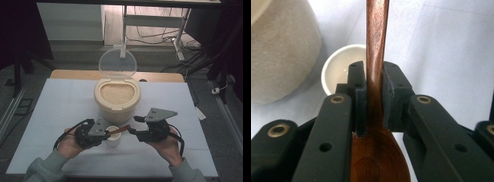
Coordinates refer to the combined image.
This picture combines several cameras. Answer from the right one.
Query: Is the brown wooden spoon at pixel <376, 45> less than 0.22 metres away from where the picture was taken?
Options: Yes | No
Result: Yes
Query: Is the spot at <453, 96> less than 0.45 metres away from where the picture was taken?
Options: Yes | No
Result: Yes
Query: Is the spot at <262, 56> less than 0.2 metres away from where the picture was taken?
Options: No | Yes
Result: Yes
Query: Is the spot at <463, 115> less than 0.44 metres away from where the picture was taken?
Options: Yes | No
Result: Yes
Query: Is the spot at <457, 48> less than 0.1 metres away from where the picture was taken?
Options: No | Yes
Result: No
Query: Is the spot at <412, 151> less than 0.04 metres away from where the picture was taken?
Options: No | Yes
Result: No
